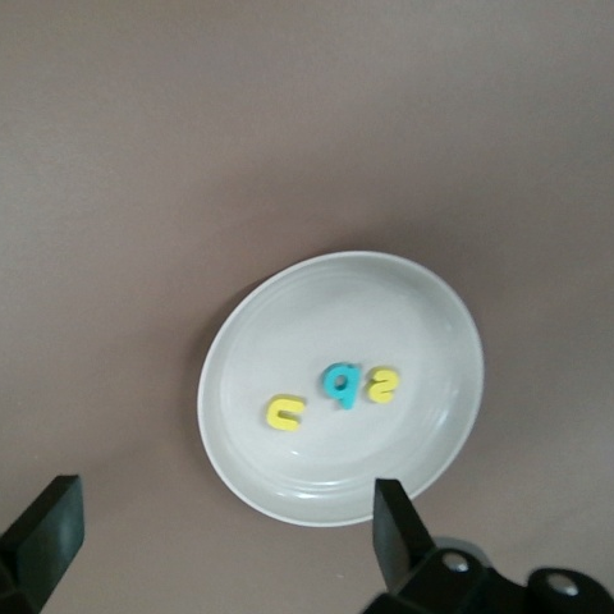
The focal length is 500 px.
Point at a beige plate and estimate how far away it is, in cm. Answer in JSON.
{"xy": [237, 358], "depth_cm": 32.8}
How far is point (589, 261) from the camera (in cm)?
36.6
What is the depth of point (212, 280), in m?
0.322
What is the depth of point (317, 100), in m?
0.305
